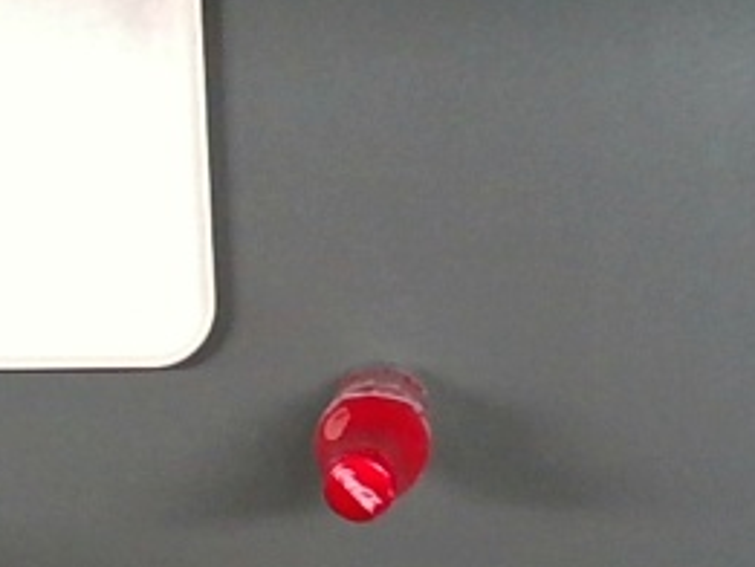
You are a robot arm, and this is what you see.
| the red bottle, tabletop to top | 7.3 inches |
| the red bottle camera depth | 18.3 inches |
